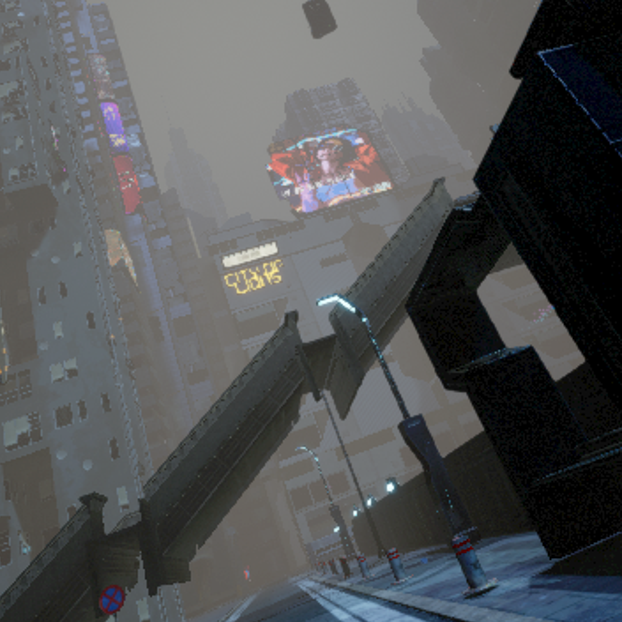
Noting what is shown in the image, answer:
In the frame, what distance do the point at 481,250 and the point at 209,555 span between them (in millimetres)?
63205

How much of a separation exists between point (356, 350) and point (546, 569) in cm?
1071

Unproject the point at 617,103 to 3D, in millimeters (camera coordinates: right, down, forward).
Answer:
(2096, -1452, 3794)

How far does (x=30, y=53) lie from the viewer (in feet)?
161

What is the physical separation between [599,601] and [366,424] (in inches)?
3118

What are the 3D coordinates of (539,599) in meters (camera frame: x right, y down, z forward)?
(2.10, 2.60, 5.81)

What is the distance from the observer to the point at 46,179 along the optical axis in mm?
40688

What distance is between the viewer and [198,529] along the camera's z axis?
1767 cm

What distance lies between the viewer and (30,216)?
1672 inches

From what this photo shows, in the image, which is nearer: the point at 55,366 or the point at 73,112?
the point at 55,366

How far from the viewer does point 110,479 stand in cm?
3589

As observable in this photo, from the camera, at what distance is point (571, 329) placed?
15.7 feet

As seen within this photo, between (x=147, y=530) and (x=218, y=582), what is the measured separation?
2299 inches

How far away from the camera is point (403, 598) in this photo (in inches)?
380

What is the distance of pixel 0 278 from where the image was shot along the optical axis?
144 feet

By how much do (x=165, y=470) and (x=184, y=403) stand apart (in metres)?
60.2

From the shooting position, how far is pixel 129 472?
1421 inches

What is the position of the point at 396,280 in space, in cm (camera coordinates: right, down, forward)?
(274, -118, 1865)

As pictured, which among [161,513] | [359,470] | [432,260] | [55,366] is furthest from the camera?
[359,470]

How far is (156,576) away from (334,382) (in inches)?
333

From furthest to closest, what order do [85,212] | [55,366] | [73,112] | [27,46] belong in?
[73,112]
[27,46]
[85,212]
[55,366]

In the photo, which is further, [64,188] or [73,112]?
[73,112]

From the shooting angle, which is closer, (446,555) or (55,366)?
(446,555)
